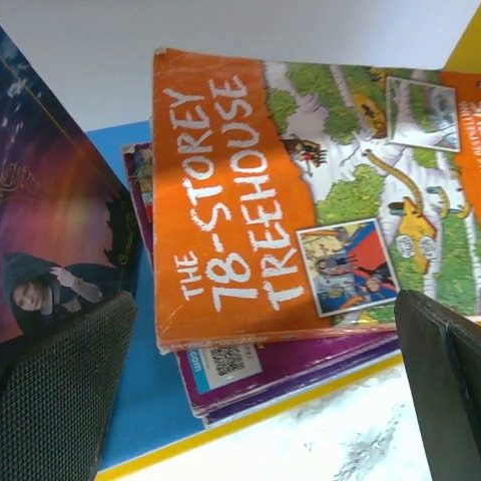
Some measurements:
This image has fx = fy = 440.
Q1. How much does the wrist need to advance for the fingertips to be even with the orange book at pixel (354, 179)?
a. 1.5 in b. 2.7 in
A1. b.

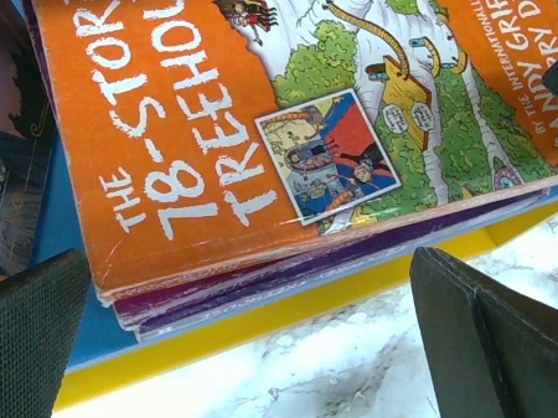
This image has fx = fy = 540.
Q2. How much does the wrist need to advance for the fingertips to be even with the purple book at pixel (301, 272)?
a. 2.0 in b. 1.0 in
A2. b.

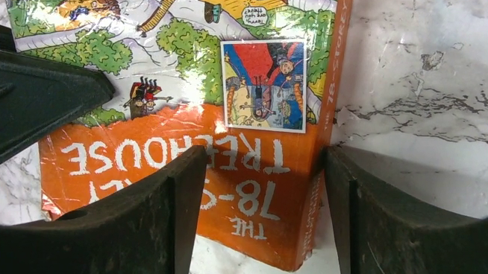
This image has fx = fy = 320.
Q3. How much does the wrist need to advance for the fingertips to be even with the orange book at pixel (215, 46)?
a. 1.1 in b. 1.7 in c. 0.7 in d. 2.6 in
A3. a.

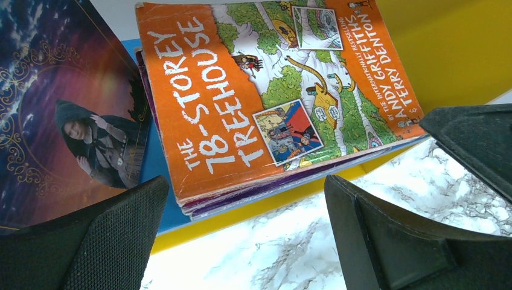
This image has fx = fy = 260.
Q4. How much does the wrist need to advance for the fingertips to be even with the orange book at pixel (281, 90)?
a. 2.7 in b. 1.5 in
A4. a.

